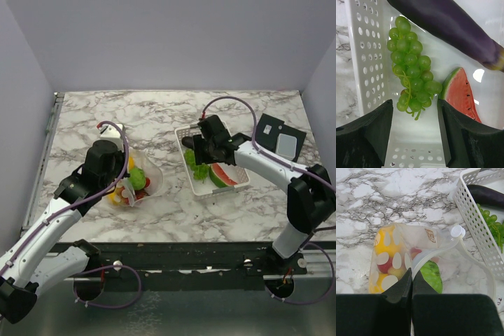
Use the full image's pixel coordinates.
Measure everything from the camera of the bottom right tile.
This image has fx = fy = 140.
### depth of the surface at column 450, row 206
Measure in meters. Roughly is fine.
About 0.40 m from the camera.

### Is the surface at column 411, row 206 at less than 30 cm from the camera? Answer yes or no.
No.

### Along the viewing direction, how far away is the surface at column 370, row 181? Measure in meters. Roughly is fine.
The surface at column 370, row 181 sits about 0.39 m away.

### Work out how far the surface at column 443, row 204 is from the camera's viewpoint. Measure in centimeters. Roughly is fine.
Roughly 40 cm from the viewpoint.

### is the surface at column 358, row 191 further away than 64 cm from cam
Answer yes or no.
No.

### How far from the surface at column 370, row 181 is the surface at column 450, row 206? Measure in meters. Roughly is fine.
roughly 0.24 m

